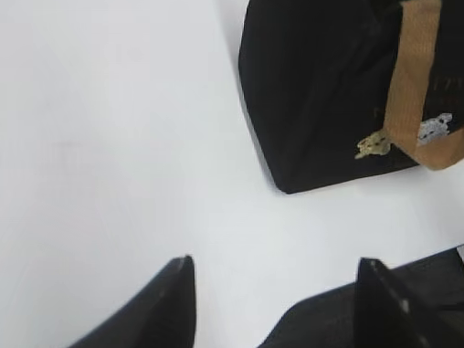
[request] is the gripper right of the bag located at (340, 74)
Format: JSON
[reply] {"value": false}
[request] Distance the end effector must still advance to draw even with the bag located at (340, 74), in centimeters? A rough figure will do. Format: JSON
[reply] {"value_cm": 18}
